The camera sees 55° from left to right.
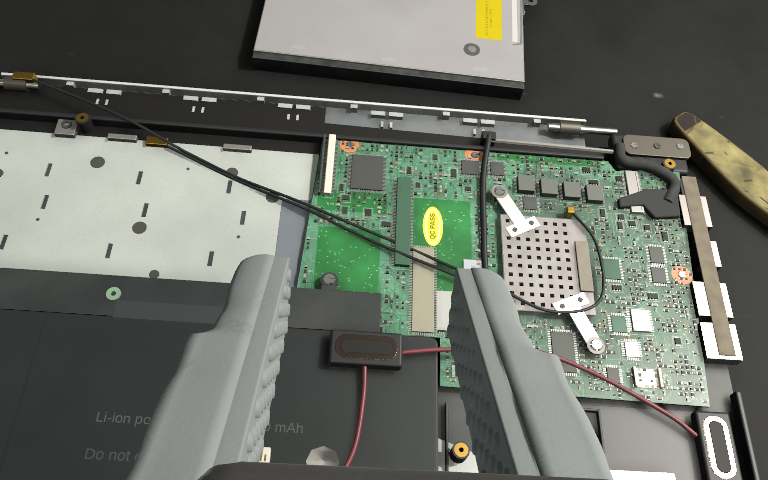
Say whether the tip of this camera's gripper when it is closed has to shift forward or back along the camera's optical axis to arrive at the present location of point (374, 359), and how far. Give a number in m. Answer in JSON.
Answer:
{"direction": "forward", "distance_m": 0.088}

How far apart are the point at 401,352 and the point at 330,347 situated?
0.082ft

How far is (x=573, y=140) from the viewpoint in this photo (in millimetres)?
331

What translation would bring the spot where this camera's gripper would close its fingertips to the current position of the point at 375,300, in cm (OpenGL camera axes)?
(0.0, -1.0, -10.6)

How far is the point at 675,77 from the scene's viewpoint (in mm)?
367

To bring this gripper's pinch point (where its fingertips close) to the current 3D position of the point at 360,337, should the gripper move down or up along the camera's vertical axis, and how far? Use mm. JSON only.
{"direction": "down", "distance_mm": 22}

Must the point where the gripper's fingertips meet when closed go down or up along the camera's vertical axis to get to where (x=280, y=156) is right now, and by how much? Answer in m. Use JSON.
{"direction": "up", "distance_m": 0.048}

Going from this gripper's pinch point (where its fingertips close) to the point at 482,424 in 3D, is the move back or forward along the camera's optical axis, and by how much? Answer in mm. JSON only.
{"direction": "back", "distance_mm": 47}

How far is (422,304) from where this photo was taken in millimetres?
277

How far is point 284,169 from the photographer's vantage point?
1.011 ft

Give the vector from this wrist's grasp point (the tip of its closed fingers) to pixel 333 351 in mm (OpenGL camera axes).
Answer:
(-15, -26, -88)

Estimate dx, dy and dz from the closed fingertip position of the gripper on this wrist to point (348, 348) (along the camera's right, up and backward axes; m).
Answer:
(-0.009, -0.025, -0.089)

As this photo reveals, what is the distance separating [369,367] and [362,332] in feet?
0.04

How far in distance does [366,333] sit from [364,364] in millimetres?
12

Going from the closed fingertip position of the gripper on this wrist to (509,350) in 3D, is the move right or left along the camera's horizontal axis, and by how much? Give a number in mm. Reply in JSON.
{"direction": "right", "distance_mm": 25}

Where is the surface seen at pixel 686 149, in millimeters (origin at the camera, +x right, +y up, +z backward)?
(134, 40, -325)

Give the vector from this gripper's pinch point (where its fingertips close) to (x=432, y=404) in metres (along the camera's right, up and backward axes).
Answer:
(0.020, -0.045, -0.087)

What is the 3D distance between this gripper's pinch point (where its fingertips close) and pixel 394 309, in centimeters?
10.9

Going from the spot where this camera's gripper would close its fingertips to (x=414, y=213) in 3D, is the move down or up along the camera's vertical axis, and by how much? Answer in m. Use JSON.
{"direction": "up", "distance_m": 0.023}

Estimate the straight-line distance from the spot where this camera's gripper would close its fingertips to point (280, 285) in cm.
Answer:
2.6
